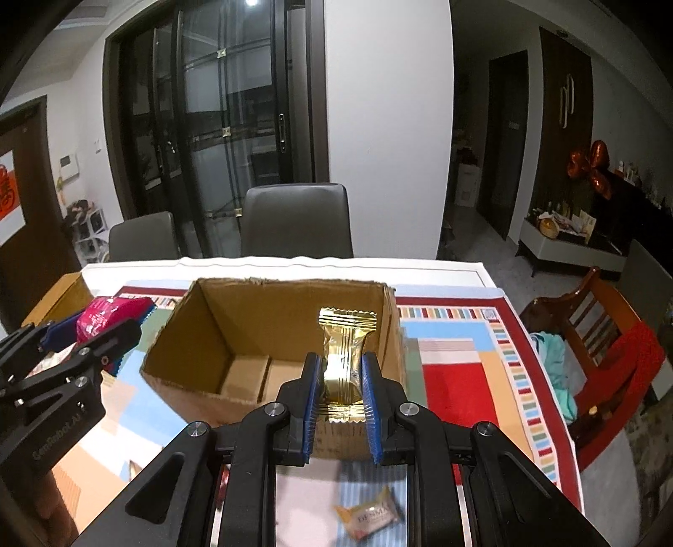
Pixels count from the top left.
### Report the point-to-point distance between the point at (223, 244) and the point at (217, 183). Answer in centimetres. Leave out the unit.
44

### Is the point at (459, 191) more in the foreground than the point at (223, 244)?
No

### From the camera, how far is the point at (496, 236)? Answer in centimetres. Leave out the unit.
240

